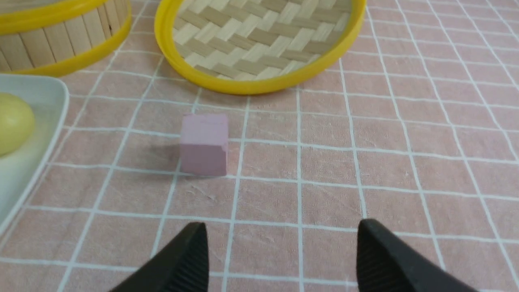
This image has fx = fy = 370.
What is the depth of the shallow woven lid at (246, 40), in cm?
39.5
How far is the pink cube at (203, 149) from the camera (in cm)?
28.5
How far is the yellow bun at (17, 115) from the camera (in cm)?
27.8
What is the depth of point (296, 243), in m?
0.25
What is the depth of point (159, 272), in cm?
8.5
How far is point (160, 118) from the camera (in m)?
0.33
